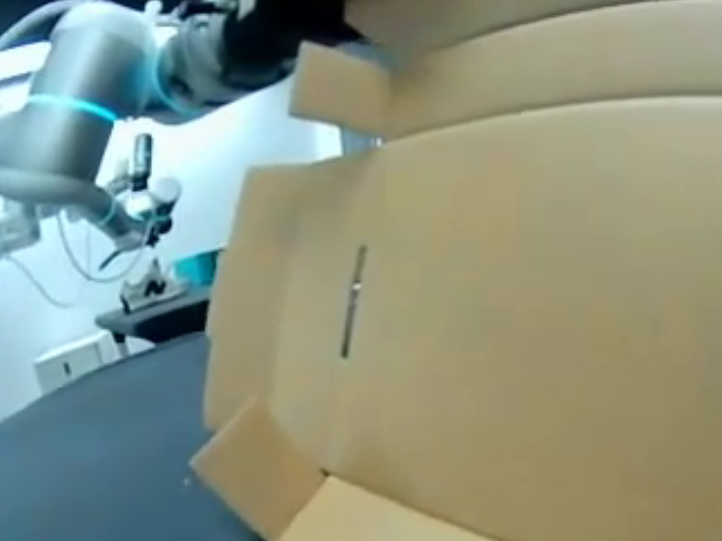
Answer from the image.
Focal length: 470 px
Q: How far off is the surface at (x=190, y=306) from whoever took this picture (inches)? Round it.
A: Approx. 48 in
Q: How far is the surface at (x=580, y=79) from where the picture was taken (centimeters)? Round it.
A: Approx. 13 cm
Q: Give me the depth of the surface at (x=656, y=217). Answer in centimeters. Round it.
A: Approx. 11 cm
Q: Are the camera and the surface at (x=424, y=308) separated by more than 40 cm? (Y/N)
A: N
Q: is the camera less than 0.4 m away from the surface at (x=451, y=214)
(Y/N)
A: Y
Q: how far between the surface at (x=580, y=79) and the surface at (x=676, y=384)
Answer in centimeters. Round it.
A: Approx. 10 cm
